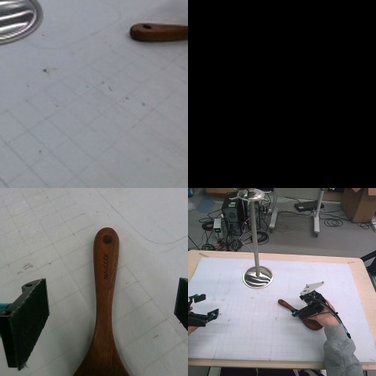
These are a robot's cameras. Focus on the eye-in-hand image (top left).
[request] Can you see whether the point at (x=4, y=161) or the point at (x=181, y=80) is farther from the camera?
[reply] point at (x=181, y=80)
[request] Which of the point at (x=174, y=21) and the point at (x=68, y=149) is the camera farther from?
[reply] point at (x=174, y=21)
[request] Please compute the straight-line distance between the point at (x=181, y=80) and the point at (x=4, y=161). Measure in millimetres. Just the number.
[reply] 192
[request] Does the point at (x=0, y=62) lie farther from the camera than the point at (x=31, y=13)?
[reply] Nope
[request] Any idea how far the point at (x=0, y=62) is from the point at (x=183, y=45)? Measure in millimetres. Just the number.
[reply] 207
[request] The point at (x=183, y=45) is less than 200 mm from camera, true?
[reply] Nope
[request] Say how far the point at (x=31, y=13) is from the point at (x=68, y=149). Measure in millimetres. Just the number.
[reply] 185
